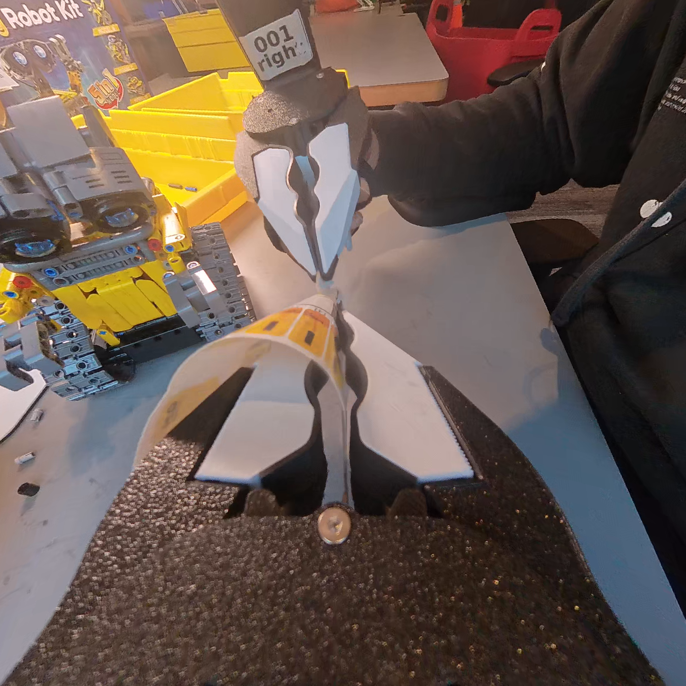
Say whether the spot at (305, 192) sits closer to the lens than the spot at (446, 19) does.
yes
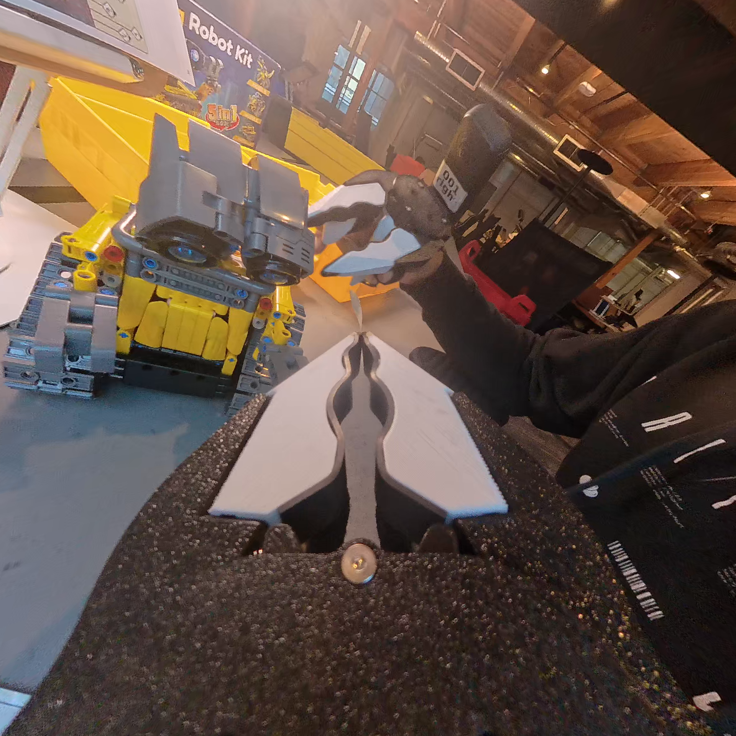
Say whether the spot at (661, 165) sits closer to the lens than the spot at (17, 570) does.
no
